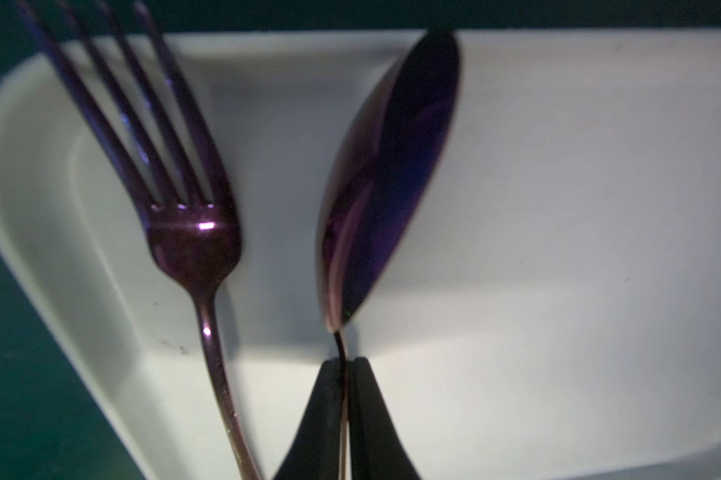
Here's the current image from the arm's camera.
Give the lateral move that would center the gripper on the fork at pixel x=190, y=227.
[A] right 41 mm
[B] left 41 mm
B
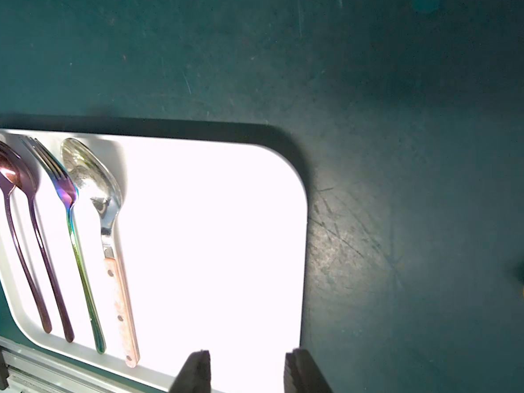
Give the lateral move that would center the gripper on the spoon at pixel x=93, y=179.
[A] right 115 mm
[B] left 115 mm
B
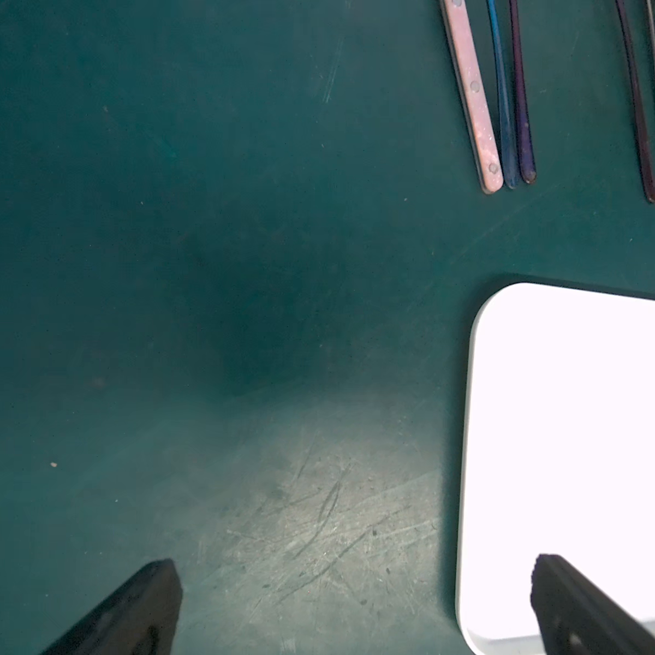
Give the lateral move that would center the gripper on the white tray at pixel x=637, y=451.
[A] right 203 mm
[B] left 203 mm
A
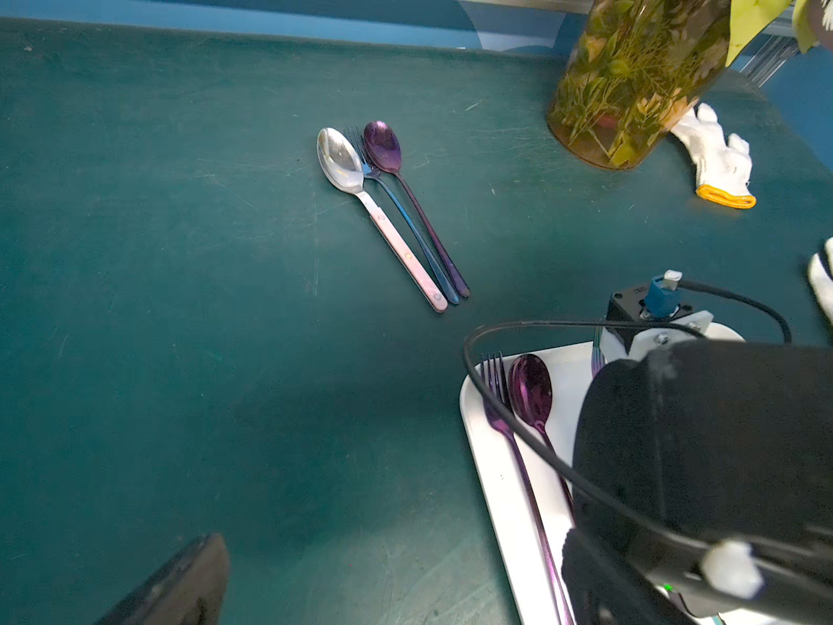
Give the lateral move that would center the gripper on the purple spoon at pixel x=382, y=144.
Left 13 mm
